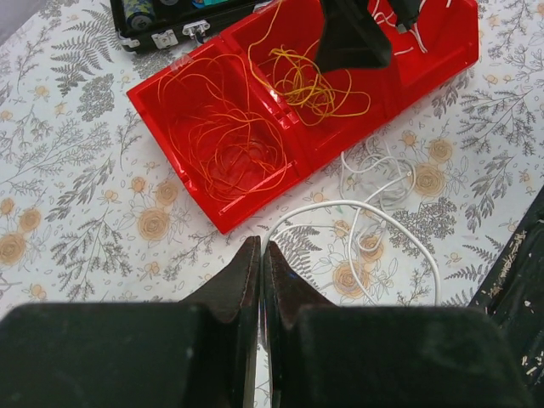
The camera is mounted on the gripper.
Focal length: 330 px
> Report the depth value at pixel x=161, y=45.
about 440 millimetres
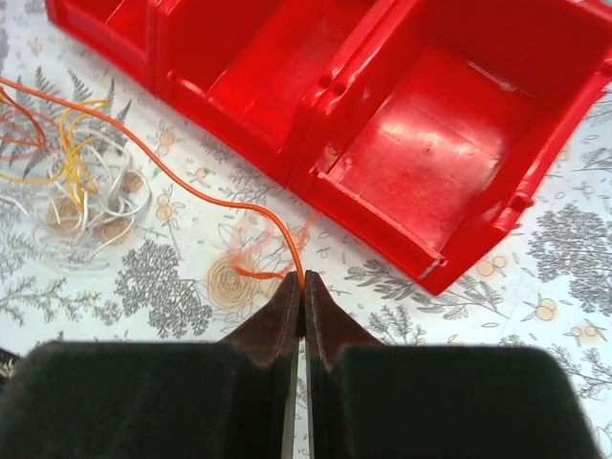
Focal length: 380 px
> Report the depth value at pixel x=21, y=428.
about 30 millimetres
